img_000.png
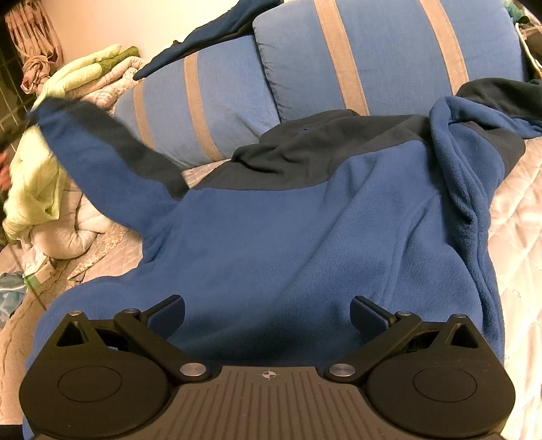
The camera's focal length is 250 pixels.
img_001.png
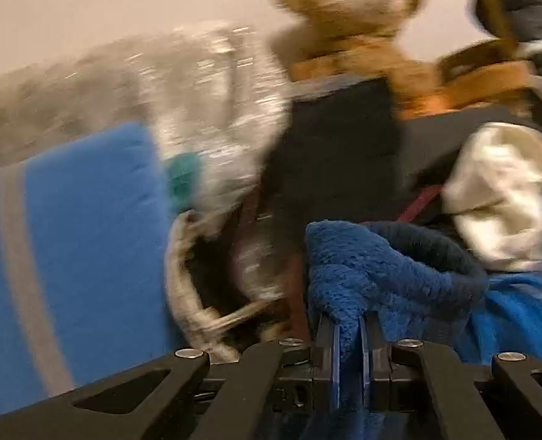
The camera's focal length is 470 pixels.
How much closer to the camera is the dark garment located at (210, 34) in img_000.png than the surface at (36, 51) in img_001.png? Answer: 26.4 cm
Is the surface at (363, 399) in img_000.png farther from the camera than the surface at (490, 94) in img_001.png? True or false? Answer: false
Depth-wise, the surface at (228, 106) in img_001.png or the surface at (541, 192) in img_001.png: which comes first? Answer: the surface at (541, 192) in img_001.png
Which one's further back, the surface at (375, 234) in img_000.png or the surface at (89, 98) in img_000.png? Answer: the surface at (89, 98) in img_000.png
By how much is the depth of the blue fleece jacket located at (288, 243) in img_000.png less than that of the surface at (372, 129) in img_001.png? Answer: 17.8 cm
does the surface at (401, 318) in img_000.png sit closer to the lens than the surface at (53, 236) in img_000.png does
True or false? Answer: true
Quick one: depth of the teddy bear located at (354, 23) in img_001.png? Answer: 69.0 cm
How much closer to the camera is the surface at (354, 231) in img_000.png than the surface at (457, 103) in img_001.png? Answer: 36.9 cm
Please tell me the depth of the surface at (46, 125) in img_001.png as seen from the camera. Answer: 64.0 cm
